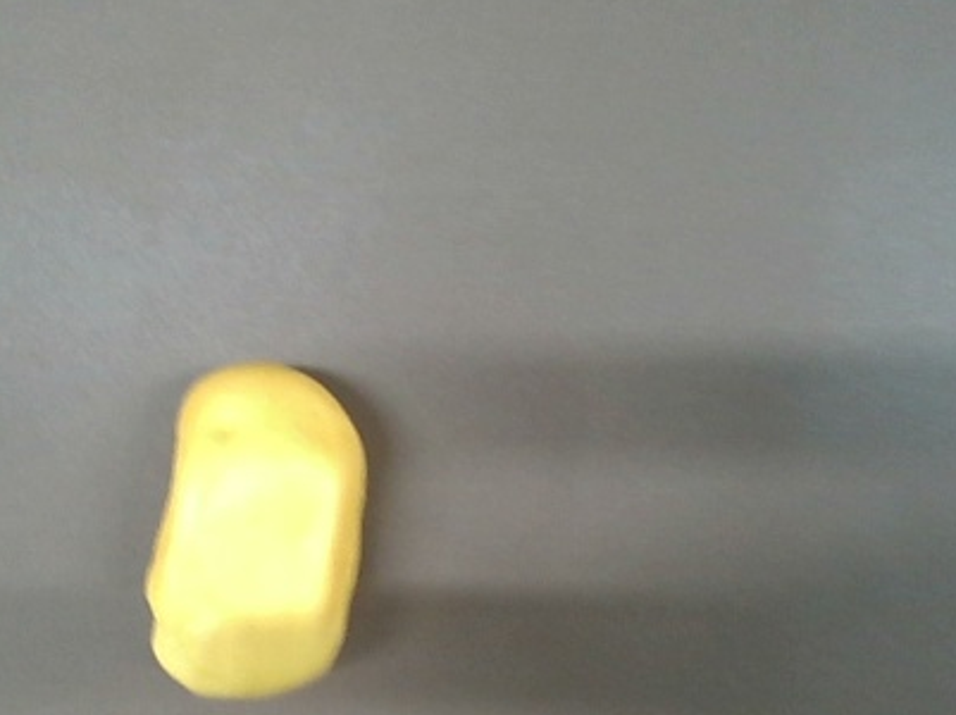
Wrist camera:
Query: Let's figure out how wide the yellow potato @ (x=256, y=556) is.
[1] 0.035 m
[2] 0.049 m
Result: [2] 0.049 m
